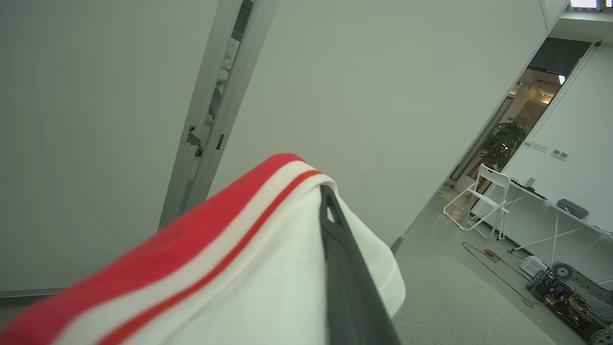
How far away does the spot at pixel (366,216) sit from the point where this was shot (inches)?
Roughly 35.3 inches from the viewpoint.

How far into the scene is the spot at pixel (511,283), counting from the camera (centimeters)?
The camera is 200.4 centimeters from the spot at pixel (511,283).

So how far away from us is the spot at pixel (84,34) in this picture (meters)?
I'd say 0.312 meters.

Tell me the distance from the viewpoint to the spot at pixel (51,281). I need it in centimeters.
Looks like 46.1 centimeters.

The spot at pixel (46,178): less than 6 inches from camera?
no

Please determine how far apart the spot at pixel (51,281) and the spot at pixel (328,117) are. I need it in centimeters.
roughly 70.8 centimeters

